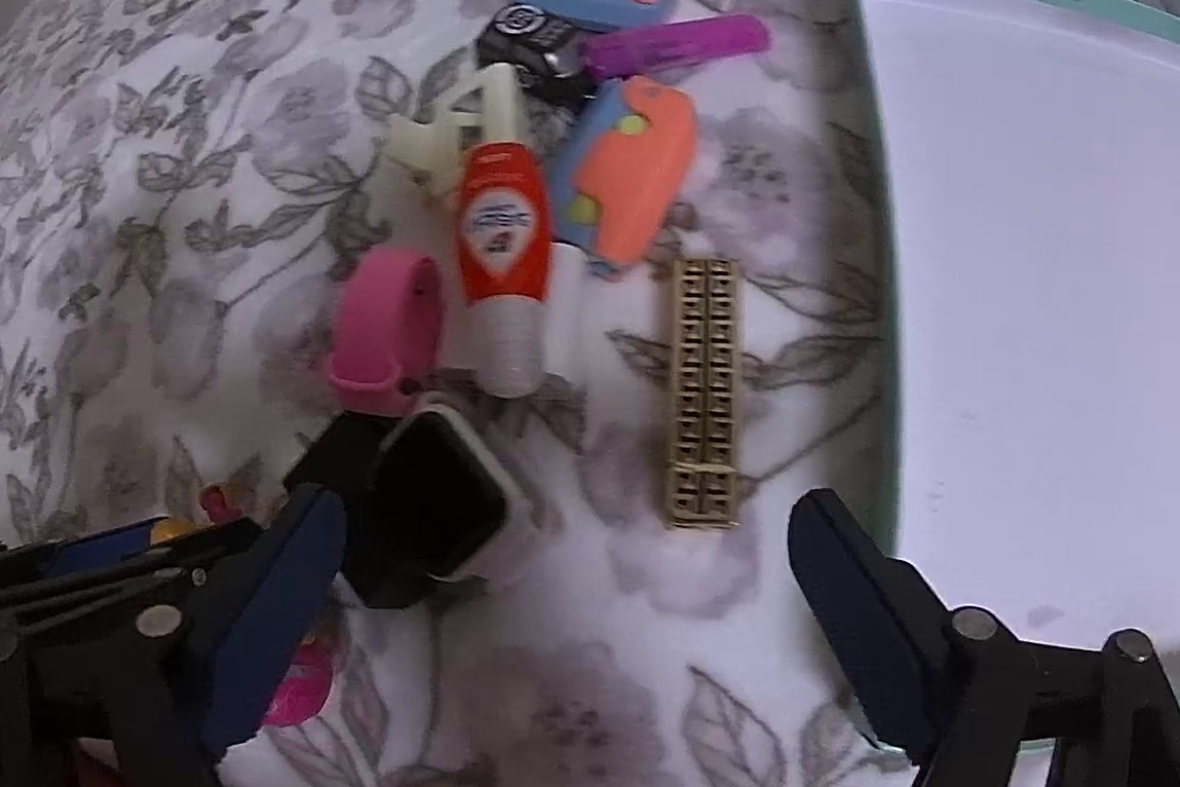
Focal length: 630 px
<question>If this image were mirrored left-to-right, would the gold patterned rectangular bar then be to the right or left of the orange-and-white glue tube?
A. right
B. left</question>
<answer>B. left</answer>
<question>If the gold patterned rectangular bar and the orange-and-white glue tube exchange spots in this image, where does the gold patterned rectangular bar sit relative to the orange-and-white glue tube, right or left?
A. left
B. right</question>
<answer>A. left</answer>
